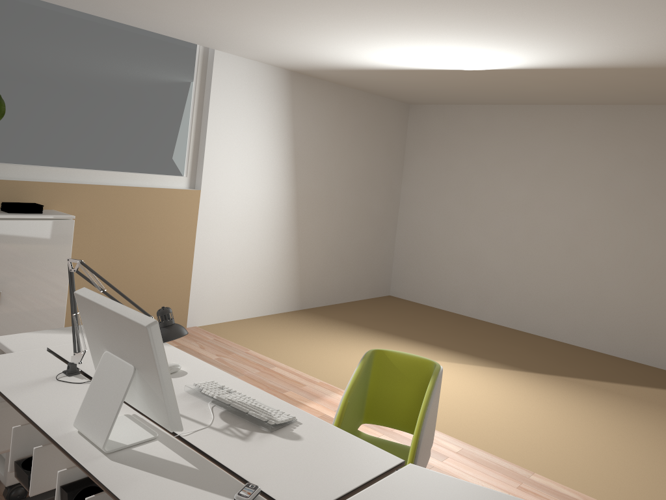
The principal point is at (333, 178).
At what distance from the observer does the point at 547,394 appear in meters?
4.61

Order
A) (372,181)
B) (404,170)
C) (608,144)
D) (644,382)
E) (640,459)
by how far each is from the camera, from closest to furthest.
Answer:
(640,459) → (644,382) → (608,144) → (372,181) → (404,170)

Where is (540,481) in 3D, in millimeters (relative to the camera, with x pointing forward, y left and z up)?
(3210, -1162, -1694)

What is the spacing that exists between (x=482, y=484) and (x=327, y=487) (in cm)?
185

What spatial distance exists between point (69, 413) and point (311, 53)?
3738 mm

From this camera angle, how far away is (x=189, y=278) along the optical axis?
5.37m

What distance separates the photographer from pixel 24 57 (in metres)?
4.23

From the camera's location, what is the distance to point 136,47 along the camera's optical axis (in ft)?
16.0

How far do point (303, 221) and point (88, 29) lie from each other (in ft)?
9.83

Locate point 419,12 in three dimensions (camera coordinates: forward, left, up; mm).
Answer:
(3487, -525, 1017)

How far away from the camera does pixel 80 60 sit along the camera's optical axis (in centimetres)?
454

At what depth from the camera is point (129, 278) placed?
4.90m

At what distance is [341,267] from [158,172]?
2772mm

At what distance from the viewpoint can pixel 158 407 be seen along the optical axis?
1.74 meters

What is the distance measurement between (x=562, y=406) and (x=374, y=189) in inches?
143

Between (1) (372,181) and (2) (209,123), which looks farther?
(1) (372,181)

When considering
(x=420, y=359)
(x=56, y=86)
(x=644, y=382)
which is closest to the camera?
(x=420, y=359)

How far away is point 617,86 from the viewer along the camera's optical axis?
16.8 ft

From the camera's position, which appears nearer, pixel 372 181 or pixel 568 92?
pixel 568 92

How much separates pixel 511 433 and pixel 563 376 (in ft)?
5.18

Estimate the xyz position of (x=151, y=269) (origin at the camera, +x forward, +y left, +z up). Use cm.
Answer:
(506, 160, -80)

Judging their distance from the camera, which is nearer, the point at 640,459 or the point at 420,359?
the point at 420,359

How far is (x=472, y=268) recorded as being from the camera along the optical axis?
23.3ft
